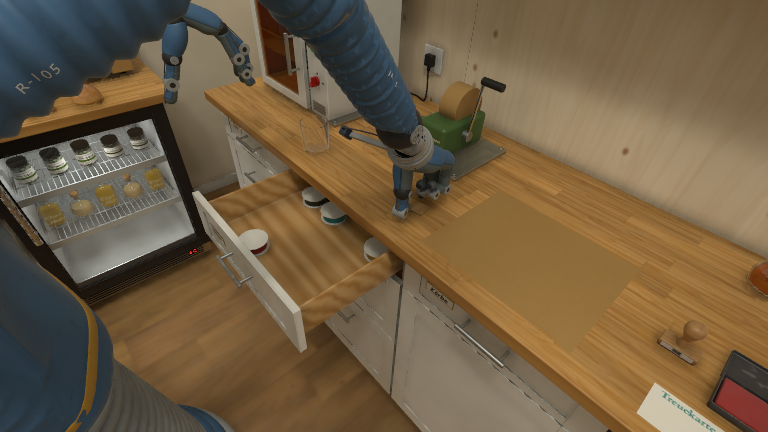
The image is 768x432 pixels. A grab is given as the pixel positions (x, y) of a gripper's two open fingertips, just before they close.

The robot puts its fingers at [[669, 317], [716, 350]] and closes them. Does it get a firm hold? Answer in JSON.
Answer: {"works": true}

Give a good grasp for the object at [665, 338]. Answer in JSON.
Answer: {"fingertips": [[669, 322], [711, 349]]}

